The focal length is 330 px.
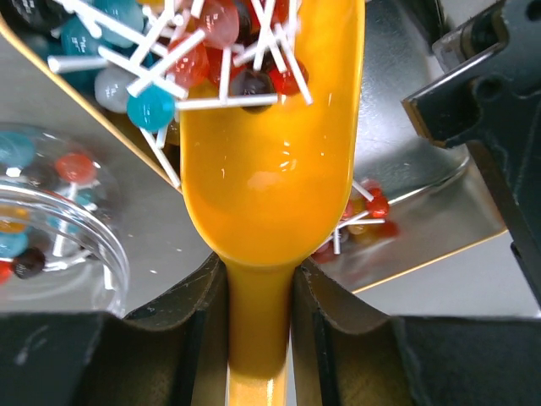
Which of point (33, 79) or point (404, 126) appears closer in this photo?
point (33, 79)

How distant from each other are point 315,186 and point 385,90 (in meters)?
0.101

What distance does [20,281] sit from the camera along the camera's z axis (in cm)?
17.3

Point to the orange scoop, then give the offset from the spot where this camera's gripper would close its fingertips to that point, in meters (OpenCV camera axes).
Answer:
[270,169], offset (0.004, -0.034, -0.021)

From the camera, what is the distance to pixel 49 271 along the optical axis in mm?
176

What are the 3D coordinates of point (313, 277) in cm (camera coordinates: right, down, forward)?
(1.3, 2.2, 10.3)

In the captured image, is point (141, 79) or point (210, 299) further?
point (141, 79)

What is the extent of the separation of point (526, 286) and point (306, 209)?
0.440 m

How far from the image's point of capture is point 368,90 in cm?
18.5

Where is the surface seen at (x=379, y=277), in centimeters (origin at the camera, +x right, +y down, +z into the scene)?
(6.8, 4.4, 20.6)

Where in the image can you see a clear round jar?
[51,220]

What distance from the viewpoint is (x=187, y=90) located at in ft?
0.388

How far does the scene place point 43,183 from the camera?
14.2 centimetres

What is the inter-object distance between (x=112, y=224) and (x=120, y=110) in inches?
2.83

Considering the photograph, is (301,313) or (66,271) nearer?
(301,313)

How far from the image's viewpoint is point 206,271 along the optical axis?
0.107m

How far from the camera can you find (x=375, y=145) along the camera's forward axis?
20.8 centimetres

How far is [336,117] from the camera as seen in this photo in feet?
0.385

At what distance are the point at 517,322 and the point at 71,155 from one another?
0.161 m
